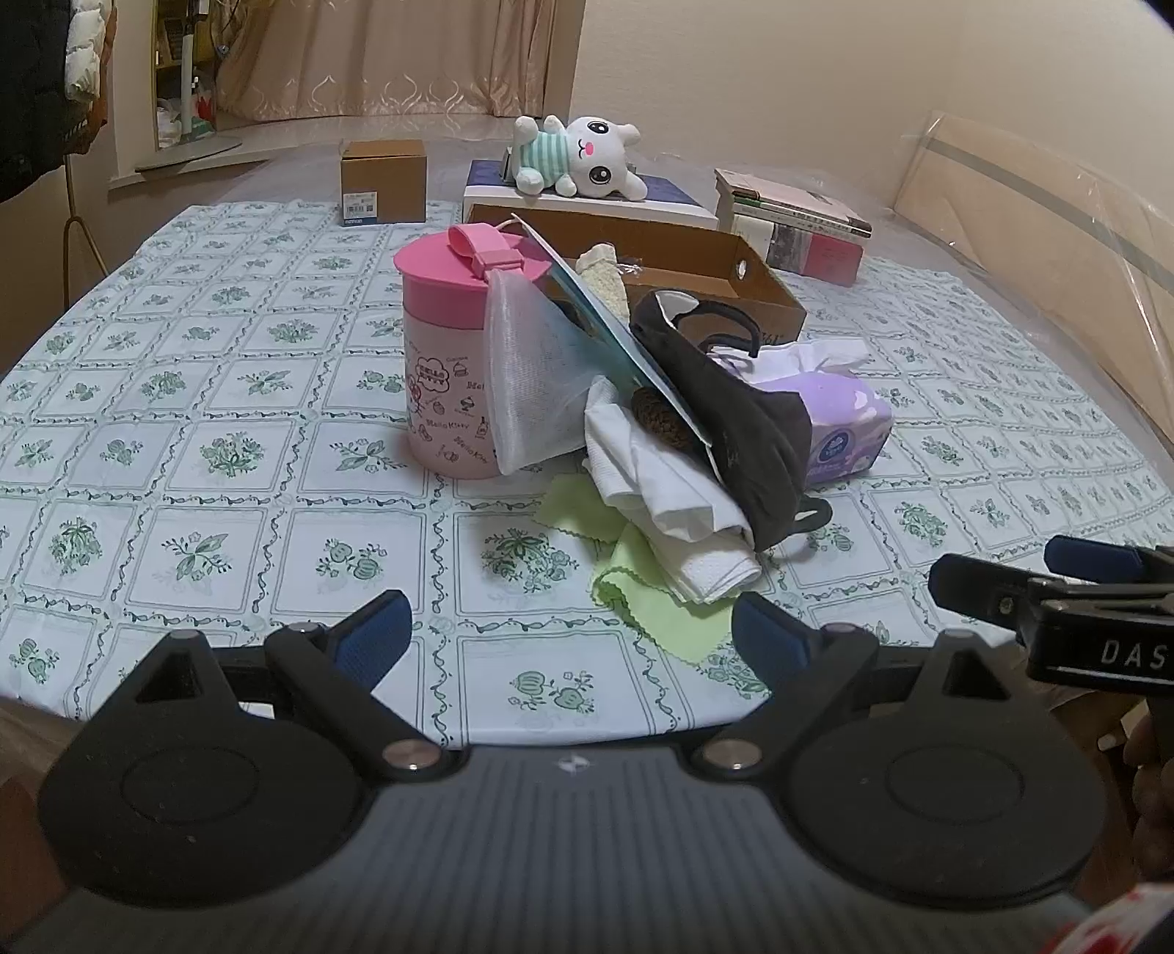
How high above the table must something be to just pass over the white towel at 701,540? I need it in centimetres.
6.7 cm
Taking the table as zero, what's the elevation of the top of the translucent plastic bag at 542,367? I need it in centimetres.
12.9 cm
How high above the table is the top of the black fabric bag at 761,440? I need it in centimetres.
11.1 cm
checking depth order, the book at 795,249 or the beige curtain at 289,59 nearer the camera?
the book
